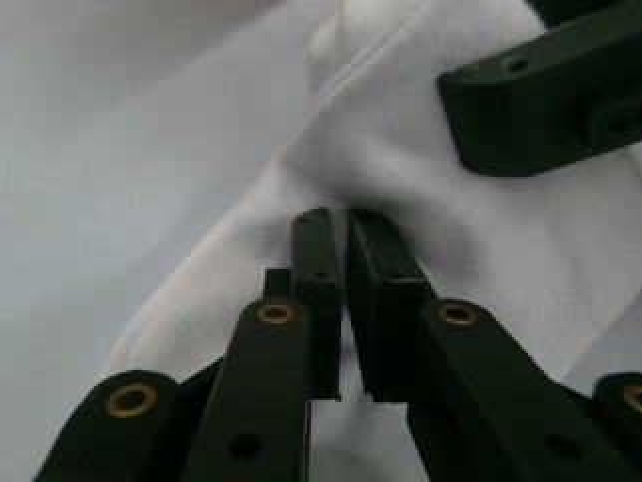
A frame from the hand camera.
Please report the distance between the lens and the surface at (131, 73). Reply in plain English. It's 0.123 m away.
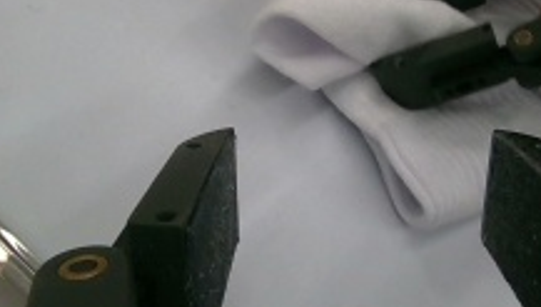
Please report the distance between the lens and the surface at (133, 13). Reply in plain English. It's 0.175 m away.
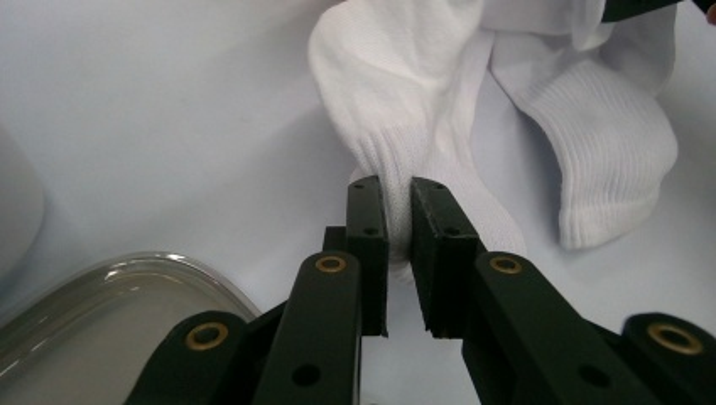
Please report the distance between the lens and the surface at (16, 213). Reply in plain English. It's 0.099 m away.
